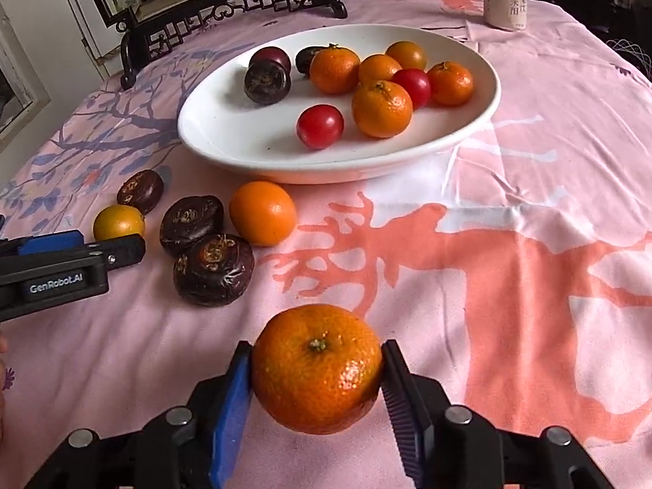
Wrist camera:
Suppose a leash fixed at the camera lets a toy go as far as the orange at <317, 356> at most. Could the toy get to the dark passion fruit at <213, 271>?
no

In image coordinates where y increases downward, which object has the bigger y value: the orange at <317, 356> or the dark passion fruit at <213, 271>?
the orange

For someone standing across from the camera and looking straight back at it, is the dark passion fruit at <213, 271> to the left or right of the orange at <317, 356>?
right

After a horizontal flip of the image, would the orange at <317, 356> sit on the right side of the dark passion fruit at <213, 271>?
no

If a horizontal line swept up the image from its bottom edge, which would it touch first, the dark passion fruit at <213, 271> or the orange at <317, 356>?
the orange

